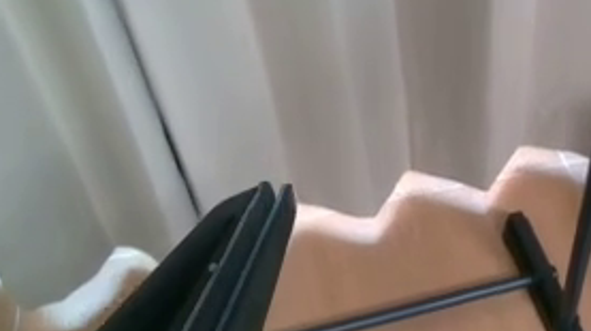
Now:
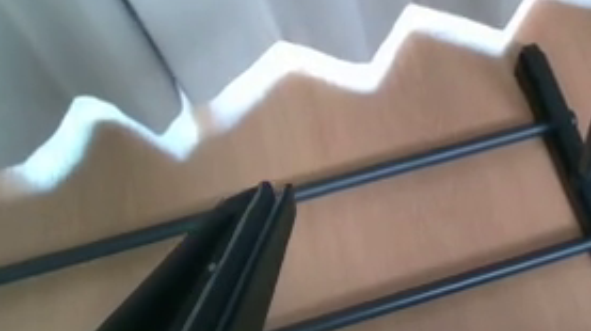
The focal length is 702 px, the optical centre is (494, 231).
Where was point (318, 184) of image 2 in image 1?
[326, 328]
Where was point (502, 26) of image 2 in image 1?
[487, 188]
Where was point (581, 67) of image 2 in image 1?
[559, 228]
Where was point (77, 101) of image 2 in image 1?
[118, 250]
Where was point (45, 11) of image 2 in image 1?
[108, 175]
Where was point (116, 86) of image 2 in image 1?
[156, 240]
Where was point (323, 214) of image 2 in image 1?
out of view
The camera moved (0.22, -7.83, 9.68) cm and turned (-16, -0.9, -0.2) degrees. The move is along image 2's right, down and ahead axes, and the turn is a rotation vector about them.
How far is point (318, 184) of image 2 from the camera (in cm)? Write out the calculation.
Match in image 1: (326, 328)
Lens distortion: small
Corrected for the turn = (326, 328) rotated by (16, 0.9, 0.2) degrees = (338, 130)
Shift in y = 130 - 184 = -54 px
Pixels from centre = 130 - 231 = -101 px
Depth = (focal length * move down - pixels from centre * move ahead) / shift = (702 * (-7.83) - (-101) * 9.68) / (-54) = (-5496.66 - (-977.68)) / (-54) = -4518.98 / (-54) = 83.7 cm
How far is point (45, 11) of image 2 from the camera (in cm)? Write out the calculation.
Match in image 1: (108, 175)
Lens distortion: too large to triangulate
Depth by eye: about 72.1 cm
